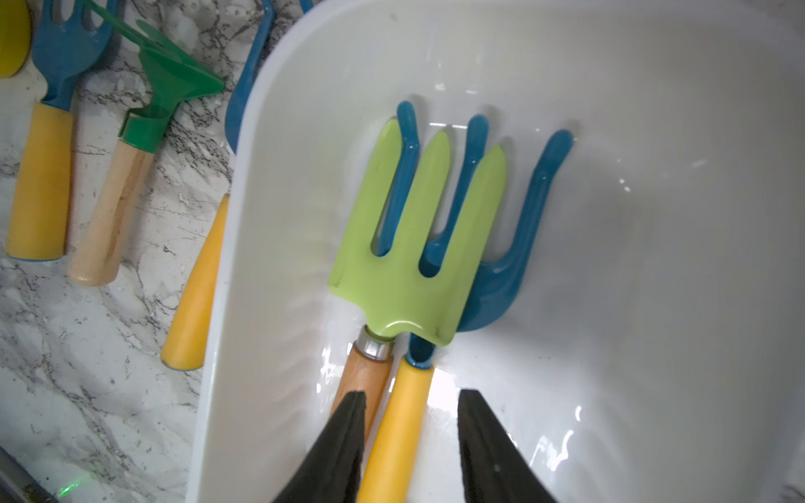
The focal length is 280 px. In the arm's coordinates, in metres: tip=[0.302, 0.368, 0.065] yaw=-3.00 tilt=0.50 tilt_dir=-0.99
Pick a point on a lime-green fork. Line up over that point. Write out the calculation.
Lime-green fork: pixel (405, 261)
Spot straight below the gripper: (421, 370)
Error right in the picture ≈ -0.009 m
Error up in the picture ≈ 0.046 m
Picture right, in the arm's axes = (cos(yaw), sin(yaw)) = (cos(-3.00), sin(-3.00)) = (-0.990, -0.141)
Picture up, in the arm's axes = (-sin(yaw), cos(yaw)) = (0.141, -0.990)
Move = error right · picture right + error up · picture up = -0.009 · (-0.990, -0.141) + 0.046 · (0.141, -0.990) = (0.015, -0.044) m
Target = tip + move = (0.302, 0.368) + (0.015, -0.044) = (0.317, 0.324) m
Length of the move = √(0.015² + (-0.044)²) = 0.046 m
Lined up to begin with (within 0.02 m)? 0.046 ≥ 0.02, so no
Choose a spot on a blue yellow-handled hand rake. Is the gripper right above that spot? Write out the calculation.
Blue yellow-handled hand rake: pixel (514, 261)
Spot straight below the gripper: (421, 370)
Error right in the picture ≈ 0.041 m
Error up in the picture ≈ 0.046 m
Picture right, in the arm's axes = (cos(yaw), sin(yaw)) = (cos(-3.00), sin(-3.00)) = (-0.990, -0.141)
Picture up, in the arm's axes = (-sin(yaw), cos(yaw)) = (0.141, -0.990)
Move = error right · picture right + error up · picture up = 0.041 · (-0.990, -0.141) + 0.046 · (0.141, -0.990) = (-0.034, -0.051) m
Target = tip + move = (0.302, 0.368) + (-0.034, -0.051) = (0.268, 0.317) m
Length of the move = √((-0.034)² + (-0.051)²) = 0.061 m
Lined up (within 0.02 m)? 0.061 ≥ 0.02, so no
